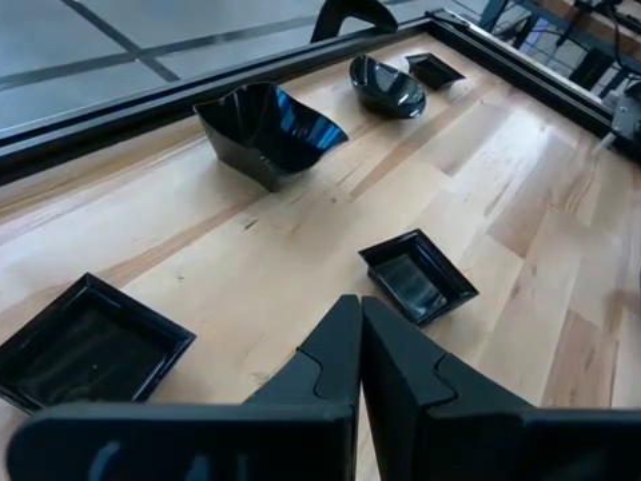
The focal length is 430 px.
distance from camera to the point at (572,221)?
16.6 inches
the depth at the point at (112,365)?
7.5 inches
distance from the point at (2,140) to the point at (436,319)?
10.9 inches
